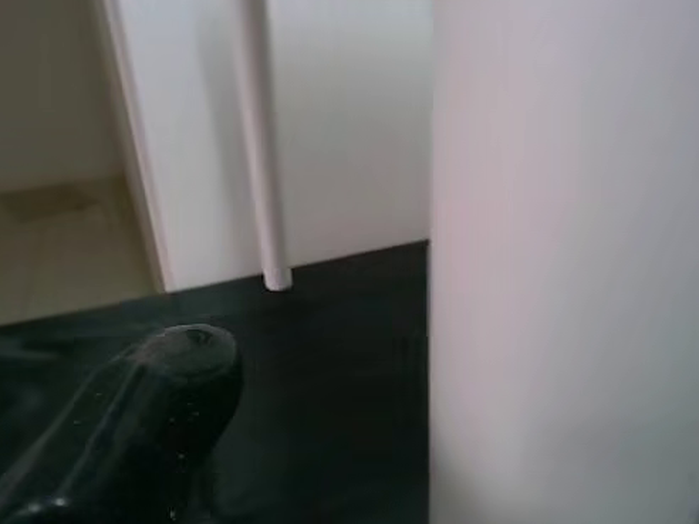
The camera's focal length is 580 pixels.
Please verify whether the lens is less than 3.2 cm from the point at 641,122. nope
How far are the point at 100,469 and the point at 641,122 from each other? 6.5 cm
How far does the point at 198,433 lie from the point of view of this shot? 7.6 cm
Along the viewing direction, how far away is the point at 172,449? 7.1 cm
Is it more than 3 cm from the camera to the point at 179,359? yep
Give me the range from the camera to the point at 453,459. 7.2 cm
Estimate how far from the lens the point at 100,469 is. 6.2 cm
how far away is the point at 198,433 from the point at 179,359 1.0 cm
